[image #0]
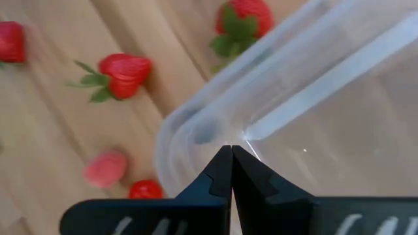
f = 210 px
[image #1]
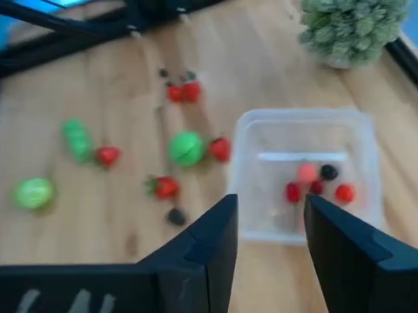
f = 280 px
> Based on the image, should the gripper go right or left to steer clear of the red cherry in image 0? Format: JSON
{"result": "right"}
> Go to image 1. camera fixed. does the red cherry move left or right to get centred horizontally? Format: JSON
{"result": "left"}
